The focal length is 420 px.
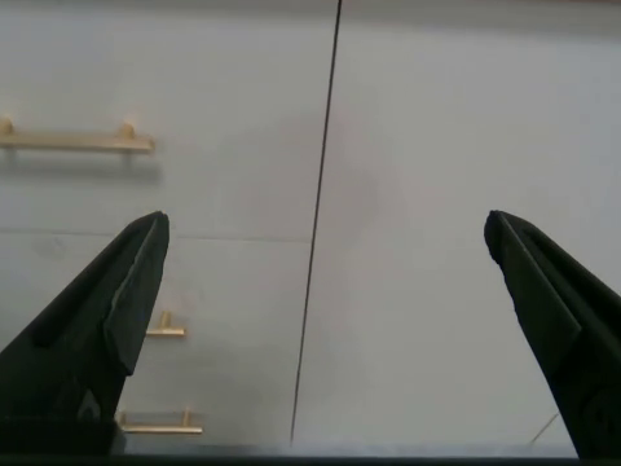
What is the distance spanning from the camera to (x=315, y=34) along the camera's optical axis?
0.27 meters

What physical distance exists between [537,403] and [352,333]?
0.37m

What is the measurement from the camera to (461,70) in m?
0.29

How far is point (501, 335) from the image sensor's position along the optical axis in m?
0.51

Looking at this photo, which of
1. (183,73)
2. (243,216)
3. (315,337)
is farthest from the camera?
(315,337)

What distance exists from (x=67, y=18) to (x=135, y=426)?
52.8 centimetres

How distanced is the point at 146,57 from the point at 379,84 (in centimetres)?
15.7

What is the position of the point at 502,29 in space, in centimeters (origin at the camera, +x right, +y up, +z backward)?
(12.3, 13.1, -27.4)

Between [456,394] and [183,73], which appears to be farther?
[456,394]

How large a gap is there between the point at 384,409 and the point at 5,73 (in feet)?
1.93

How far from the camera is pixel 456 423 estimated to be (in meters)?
0.67

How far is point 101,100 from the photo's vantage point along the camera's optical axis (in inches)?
11.46

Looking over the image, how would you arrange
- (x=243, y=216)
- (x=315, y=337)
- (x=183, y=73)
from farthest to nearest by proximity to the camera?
(x=315, y=337) → (x=243, y=216) → (x=183, y=73)

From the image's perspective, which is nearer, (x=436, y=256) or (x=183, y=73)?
(x=183, y=73)

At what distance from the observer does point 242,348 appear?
0.49m

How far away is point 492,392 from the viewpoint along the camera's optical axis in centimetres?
61.4

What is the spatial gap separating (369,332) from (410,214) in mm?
171

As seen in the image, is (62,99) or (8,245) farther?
(8,245)

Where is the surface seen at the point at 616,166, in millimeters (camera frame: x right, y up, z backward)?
(253, 55, -354)

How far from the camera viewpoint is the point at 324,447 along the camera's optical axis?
68.9 cm

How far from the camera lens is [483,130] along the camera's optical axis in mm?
324

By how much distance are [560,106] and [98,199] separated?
36.9 cm

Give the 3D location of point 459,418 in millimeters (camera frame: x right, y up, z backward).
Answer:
(231, -289, -661)
